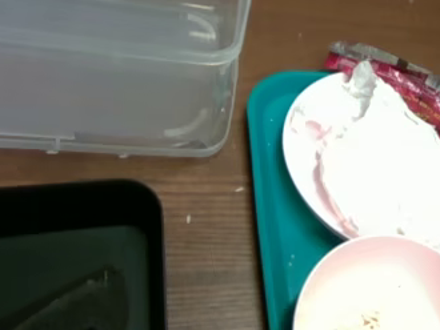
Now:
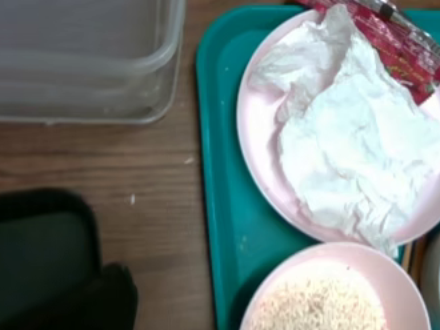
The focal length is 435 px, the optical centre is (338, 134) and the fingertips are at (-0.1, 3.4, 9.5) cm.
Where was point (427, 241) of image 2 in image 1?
out of view
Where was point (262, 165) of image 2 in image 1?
[308, 192]
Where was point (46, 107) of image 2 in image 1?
[122, 138]
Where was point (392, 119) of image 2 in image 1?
[422, 144]
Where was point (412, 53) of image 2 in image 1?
[430, 97]
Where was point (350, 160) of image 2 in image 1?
[390, 180]
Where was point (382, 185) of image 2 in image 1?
[423, 207]
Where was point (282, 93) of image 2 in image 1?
[320, 134]
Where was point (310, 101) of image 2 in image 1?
[345, 131]
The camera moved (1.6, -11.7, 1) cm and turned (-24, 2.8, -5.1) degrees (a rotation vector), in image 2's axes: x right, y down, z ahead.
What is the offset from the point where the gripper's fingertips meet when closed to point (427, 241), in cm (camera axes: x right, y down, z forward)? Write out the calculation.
Same point in image 1: out of view, so can't triangulate
Estimated depth ≈ 33.2 cm
Right of the camera = (x - centre x) · depth / focal length = (427 - 338) · 33.2 / 435 = 6.8 cm
Down from the camera = (y - centre y) · depth / focal length = (241 - 134) · 33.2 / 435 = 8.2 cm
From the fingertips = (right, down, depth) - fingertips = (6.8, 8.2, 33.2) - (-0.1, 3.4, 9.5) = (6.9, 4.8, 23.7) cm
Would the fingertips close on that exact spot? no
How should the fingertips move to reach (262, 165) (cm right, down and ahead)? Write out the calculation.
Same point in image 1: (308, 192)
Lens distortion: small
With the camera's turn undone = (308, 192) rotated by (24, -2.8, 5.1) degrees = (288, 2)
Parallax in y = 2 - 165 = -163 px
Pixels from centre = 2 - 134 = -132 px
Depth = (focal length · move down - pixels from centre · move ahead) / parallax = (435 · (-11.7) - (-132) · 1) / (-163) = (-5089.5 - (-132)) / (-163) = -4957.5 / (-163) = 30.4 cm
Right of the camera = (x - centre x) · depth / focal length = (262 - 338) · 30.4 / 435 = -5.3 cm
Down from the camera = (y - centre y) · depth / focal length = (165 - 134) · 30.4 / 435 = 2.2 cm
From the fingertips = (right, down, depth) - fingertips = (-5.3, 2.2, 30.4) - (-0.1, 3.4, 9.5) = (-5.2, -1.2, 20.9) cm
Would the fingertips close on that exact spot? no
